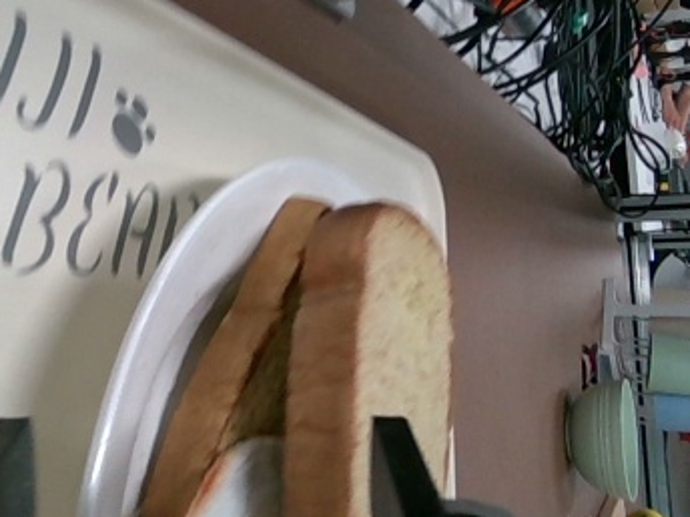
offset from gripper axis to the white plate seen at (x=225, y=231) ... right by 0.3cm and up by 3.5cm
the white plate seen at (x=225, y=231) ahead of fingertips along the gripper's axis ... 6.5cm
